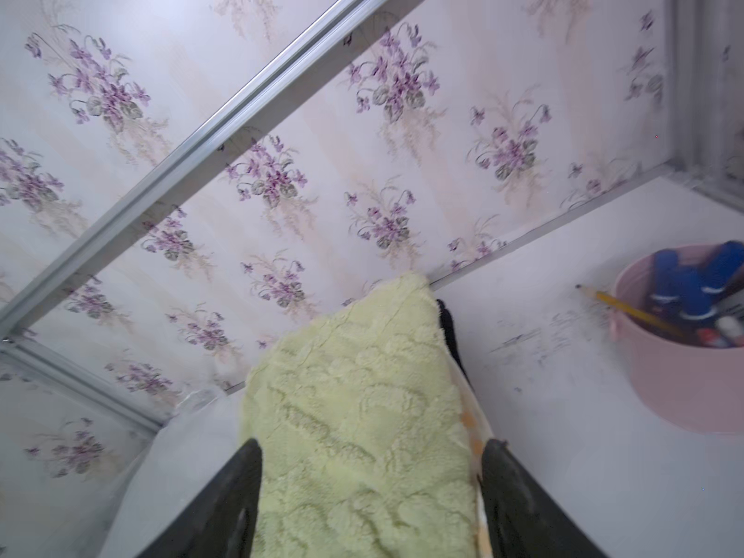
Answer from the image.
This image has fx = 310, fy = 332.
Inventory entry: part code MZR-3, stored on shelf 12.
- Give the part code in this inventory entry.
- The part code is MZR-3.
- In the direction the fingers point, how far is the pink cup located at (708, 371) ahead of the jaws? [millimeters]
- About 102 mm.
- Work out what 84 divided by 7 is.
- 84 divided by 7 is 12.
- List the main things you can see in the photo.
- There is a fuzzy pale yellow-green cloth item, a pink container holding pens and other items, a white surface, floral wallpaper, metal strips and two dark gripper fingers.
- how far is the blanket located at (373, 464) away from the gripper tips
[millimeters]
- It measures 186 mm.
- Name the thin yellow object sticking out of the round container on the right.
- It looks like a pencil.
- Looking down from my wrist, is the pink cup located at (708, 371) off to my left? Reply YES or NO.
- NO
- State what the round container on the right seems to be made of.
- It seems to be made of plastic.
